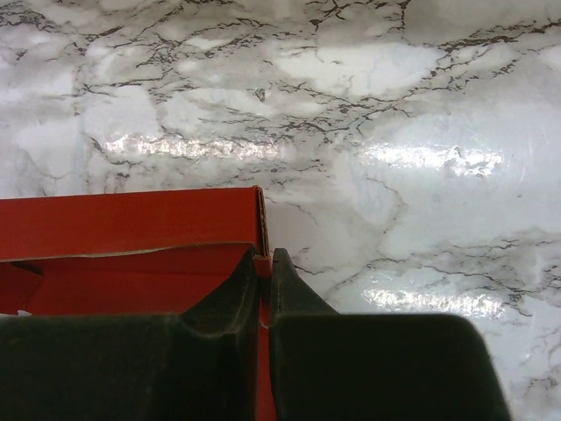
Depth-wise, how much farther is the surface at (257, 84) than the surface at (9, 203) (mm)? Leave out the unit.
60
Depth-wise, how much farther is the surface at (406, 170) than the surface at (153, 246) (mm)? Leave out the unit.
66
How far back from the lens is the surface at (548, 218) (mm)? Leave out the unit.
161
Depth reading at the surface at (272, 235) (mm)? Leave out the unit.
175
Camera-to-surface at (486, 186) range (mm)? Leave out the unit.
163
